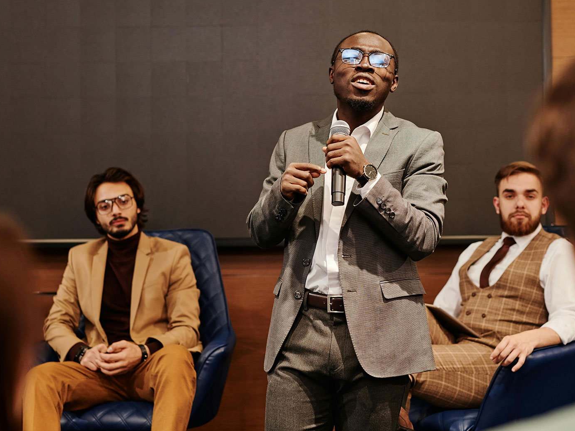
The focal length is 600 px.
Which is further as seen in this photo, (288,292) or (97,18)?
(97,18)

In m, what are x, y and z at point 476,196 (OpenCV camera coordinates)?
(0.95, -0.10, 3.00)

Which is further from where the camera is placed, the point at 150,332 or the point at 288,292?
the point at 150,332

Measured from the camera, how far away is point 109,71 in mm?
3099

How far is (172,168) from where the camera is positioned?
3.07 metres

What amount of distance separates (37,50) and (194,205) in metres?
1.15

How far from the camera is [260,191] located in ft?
10.2

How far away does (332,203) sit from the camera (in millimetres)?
1541

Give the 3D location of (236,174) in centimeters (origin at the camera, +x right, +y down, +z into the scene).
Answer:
(-26, -21, 305)

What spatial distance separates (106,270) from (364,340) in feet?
5.39

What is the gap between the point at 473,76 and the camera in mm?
3009

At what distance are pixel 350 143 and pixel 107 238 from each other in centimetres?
169

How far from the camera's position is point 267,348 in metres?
1.70

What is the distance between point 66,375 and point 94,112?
4.54 ft

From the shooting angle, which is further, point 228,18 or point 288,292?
point 228,18

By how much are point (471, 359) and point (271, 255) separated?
119 centimetres

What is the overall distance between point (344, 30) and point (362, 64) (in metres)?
1.38

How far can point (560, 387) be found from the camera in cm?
213

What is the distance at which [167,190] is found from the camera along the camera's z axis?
10.1 feet

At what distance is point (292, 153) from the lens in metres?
1.81

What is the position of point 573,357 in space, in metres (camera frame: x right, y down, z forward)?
(1.02, 0.51, 2.13)
